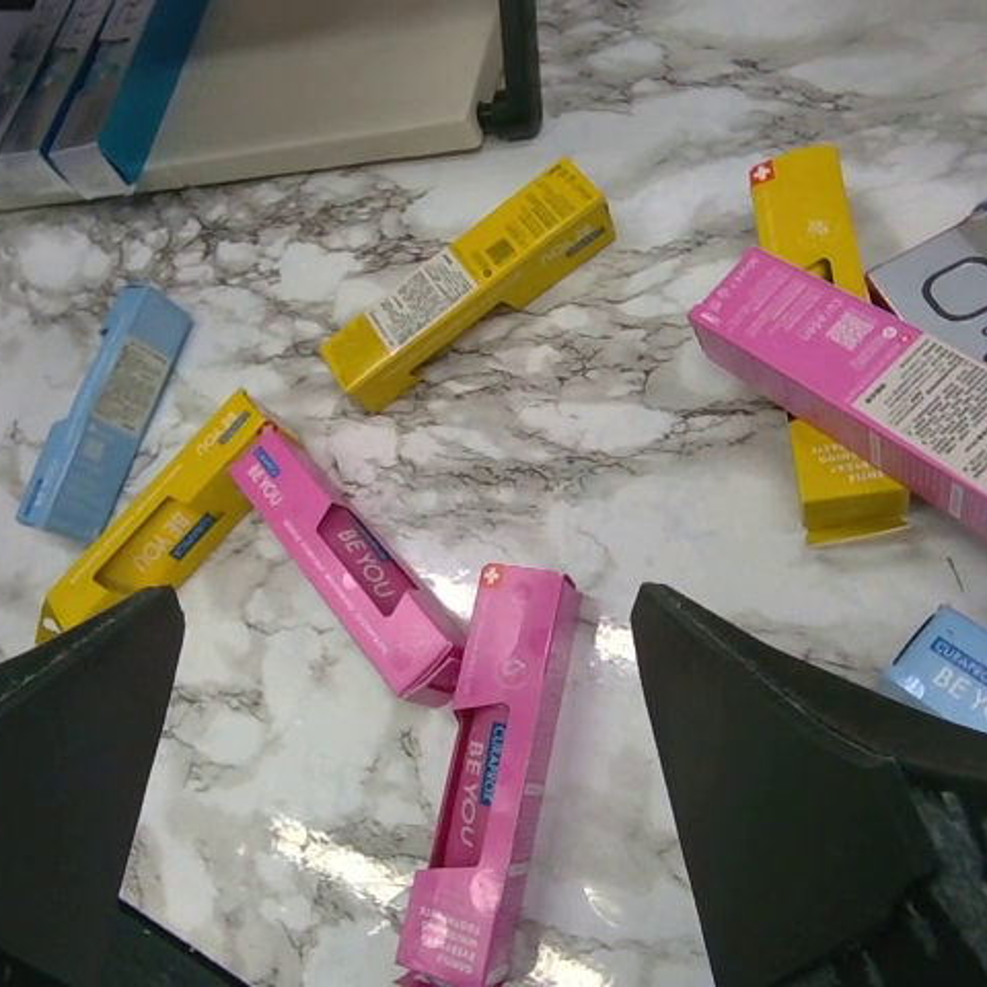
Query: Sideways move to line up with the yellow carton at (556, 225), please. (Unit: inches)
Result: 2.6 inches to the right to line up with the yellow carton at (556, 225).
Query: What's the along-axis gap between the gripper tips and the yellow carton at (556, 225)? (Unit: inches)
Result: Approximately 10.6 inches.
Query: Please find the distance between the light blue carton at (89, 451) and the gripper's fingertips. (Unit: inches)
Result: 15.2 inches away.
Query: What's the horizontal offset of the pink carton at (985, 447) from the tool tip in this view? (Unit: inches)
Result: Just about 7.0 inches to the right.
